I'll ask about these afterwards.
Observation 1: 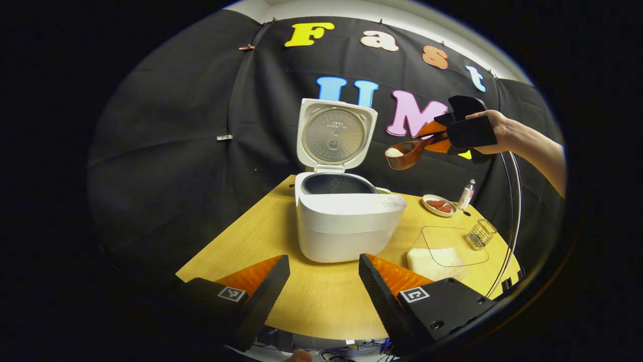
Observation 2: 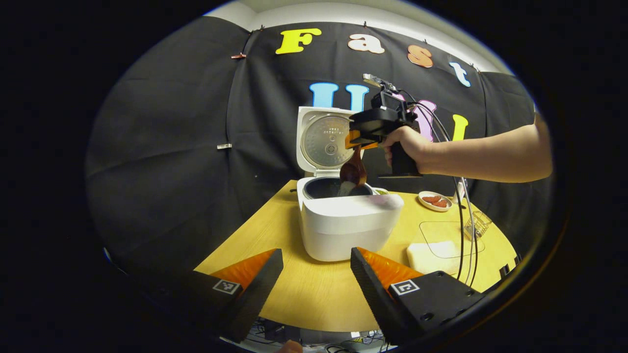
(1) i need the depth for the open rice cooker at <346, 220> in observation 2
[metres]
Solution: roughly 0.283 meters
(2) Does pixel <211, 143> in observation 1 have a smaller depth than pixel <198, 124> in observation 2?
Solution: nope
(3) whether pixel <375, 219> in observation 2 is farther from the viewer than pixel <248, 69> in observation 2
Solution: nope
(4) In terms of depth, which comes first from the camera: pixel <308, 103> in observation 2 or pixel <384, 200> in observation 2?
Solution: pixel <384, 200> in observation 2
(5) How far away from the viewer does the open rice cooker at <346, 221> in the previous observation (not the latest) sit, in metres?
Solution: roughly 0.282 meters
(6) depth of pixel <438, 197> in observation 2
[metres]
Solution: roughly 0.681 meters
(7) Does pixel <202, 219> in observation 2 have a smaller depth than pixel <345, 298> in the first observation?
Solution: nope
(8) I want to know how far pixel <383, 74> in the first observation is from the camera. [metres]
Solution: roughly 0.633 meters
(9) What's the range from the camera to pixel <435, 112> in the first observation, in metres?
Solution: roughly 0.660 meters
